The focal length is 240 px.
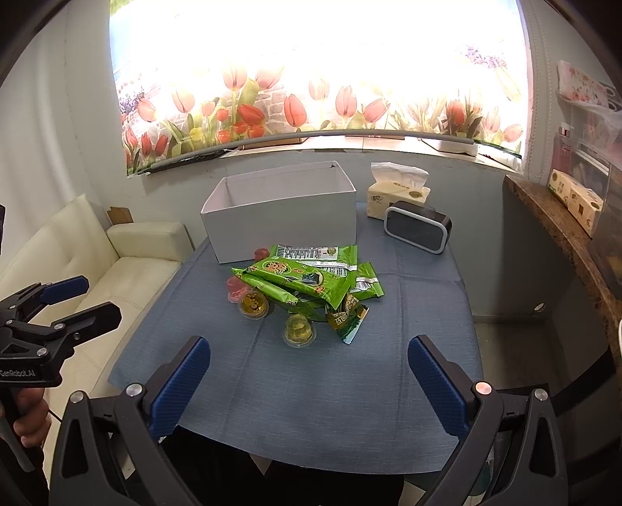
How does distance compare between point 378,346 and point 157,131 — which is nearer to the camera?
point 378,346

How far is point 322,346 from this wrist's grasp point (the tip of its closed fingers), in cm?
19.9

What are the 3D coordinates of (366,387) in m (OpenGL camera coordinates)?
(0.073, -0.145, -0.263)

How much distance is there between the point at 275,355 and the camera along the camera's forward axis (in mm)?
311

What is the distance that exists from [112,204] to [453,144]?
63.84 inches

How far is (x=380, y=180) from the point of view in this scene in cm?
50.7

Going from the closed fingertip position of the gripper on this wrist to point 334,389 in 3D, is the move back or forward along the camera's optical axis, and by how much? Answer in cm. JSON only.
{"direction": "forward", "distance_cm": 13.6}

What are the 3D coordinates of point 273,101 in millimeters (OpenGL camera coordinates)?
(-93, 465, -543)

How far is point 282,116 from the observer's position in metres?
0.57

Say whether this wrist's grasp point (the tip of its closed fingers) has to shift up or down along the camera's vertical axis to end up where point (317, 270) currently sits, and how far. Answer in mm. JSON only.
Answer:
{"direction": "up", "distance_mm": 34}

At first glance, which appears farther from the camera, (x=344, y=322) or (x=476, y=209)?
(x=476, y=209)

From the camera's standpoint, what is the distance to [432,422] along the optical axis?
21.1cm

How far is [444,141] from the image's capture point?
56.1cm

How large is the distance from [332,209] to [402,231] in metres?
0.16

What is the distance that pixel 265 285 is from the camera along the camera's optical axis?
31.7 centimetres

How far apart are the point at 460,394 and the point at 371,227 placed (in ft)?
1.60

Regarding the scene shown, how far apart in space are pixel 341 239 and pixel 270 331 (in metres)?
0.23

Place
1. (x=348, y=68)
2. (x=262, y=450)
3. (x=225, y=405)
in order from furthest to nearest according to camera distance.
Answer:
(x=348, y=68)
(x=225, y=405)
(x=262, y=450)

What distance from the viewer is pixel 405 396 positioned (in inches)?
9.63

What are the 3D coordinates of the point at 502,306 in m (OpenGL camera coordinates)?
(0.897, -0.171, -0.816)

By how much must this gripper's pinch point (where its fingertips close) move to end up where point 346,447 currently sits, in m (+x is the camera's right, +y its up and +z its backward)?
(0.043, -0.161, -0.080)

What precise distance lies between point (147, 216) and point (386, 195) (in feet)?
3.56

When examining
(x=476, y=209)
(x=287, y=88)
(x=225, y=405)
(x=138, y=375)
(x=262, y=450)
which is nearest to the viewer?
(x=262, y=450)

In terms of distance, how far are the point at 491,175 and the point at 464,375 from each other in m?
0.75

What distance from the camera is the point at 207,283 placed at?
1.419ft

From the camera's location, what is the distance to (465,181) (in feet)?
1.86

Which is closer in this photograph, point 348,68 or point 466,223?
point 348,68
